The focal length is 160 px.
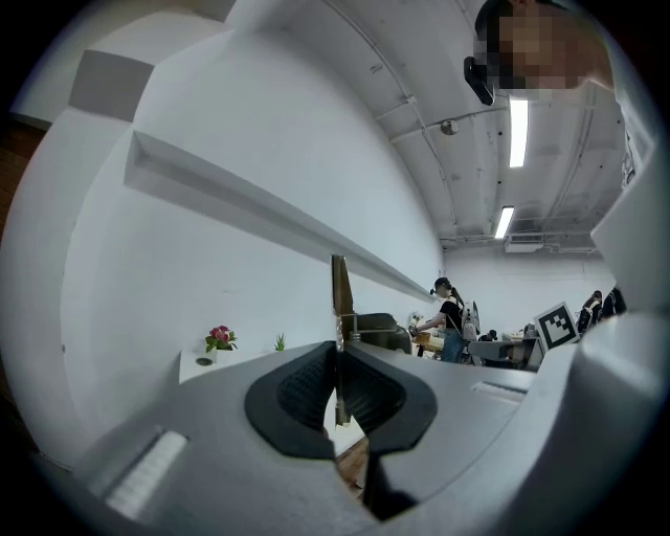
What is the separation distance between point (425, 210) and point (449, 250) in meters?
2.348

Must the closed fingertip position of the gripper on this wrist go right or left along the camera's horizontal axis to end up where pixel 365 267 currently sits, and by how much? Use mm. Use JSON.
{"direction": "right", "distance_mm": 267}

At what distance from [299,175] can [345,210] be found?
1.181 ft

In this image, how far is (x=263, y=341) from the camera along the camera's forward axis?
0.726 metres

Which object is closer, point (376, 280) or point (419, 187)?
point (376, 280)

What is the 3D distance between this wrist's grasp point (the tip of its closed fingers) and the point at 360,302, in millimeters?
1265

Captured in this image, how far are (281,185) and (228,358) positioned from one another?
31.32 inches

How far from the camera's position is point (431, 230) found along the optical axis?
9.891ft

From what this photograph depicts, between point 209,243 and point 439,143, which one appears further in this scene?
point 439,143

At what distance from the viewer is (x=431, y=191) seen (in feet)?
7.692

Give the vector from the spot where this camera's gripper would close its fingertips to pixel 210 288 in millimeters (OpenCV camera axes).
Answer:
(-537, 45, 459)

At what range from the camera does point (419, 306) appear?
270.5 cm

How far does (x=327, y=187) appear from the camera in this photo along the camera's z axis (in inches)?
33.18

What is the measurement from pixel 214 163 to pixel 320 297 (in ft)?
2.935

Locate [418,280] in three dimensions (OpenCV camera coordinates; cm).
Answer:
(117.0, 20.7, 206.9)

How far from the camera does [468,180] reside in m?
2.057

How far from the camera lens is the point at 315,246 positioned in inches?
38.83

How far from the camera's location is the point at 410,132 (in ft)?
4.721

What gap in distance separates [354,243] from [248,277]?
0.668 metres

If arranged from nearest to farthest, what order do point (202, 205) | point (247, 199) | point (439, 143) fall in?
point (202, 205) < point (247, 199) < point (439, 143)

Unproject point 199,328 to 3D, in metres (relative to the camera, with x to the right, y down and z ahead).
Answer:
(-0.573, 0.266, 0.520)

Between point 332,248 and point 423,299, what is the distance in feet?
8.902

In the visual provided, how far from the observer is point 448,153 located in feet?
5.707

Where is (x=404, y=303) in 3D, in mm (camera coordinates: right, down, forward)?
(995, 541, 2123)

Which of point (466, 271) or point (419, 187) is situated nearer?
point (419, 187)

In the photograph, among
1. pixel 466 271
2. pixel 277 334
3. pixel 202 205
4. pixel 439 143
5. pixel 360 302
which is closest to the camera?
pixel 202 205

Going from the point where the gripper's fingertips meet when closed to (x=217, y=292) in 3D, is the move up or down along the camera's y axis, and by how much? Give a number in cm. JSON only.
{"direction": "down", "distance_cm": 6.5}
